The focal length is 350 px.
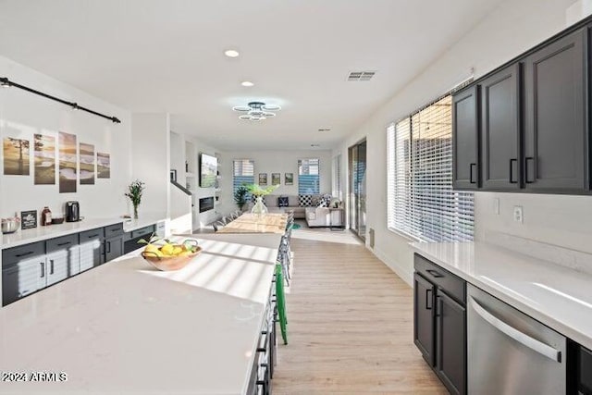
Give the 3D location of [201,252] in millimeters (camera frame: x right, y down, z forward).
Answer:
(-595, 342, 2201)

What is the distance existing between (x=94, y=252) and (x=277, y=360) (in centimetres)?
261

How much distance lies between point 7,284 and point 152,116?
4.04 metres

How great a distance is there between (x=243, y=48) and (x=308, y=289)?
114 inches

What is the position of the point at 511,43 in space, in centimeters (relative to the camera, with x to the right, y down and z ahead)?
(156, -112, 254)

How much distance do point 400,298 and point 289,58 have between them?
2961mm

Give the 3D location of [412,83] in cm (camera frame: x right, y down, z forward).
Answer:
(149, -146, 451)

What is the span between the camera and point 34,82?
3.93 m

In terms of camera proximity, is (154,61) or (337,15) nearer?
(337,15)

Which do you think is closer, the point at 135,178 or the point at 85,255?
the point at 85,255

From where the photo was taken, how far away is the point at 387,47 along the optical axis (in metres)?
3.39

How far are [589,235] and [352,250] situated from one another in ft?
17.3

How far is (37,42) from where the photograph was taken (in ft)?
10.5

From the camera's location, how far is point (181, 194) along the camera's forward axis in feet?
23.0

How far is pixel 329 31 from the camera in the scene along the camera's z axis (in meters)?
3.04

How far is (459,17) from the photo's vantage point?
2807mm

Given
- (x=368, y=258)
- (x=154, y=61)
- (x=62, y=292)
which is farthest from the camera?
(x=368, y=258)

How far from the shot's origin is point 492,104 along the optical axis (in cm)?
215

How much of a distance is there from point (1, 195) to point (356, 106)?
486 cm

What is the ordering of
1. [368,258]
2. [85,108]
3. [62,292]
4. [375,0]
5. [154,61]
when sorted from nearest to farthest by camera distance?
[62,292], [375,0], [154,61], [85,108], [368,258]

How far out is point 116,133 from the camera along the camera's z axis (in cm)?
572

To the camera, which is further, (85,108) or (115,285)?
(85,108)

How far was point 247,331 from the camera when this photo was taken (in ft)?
3.56
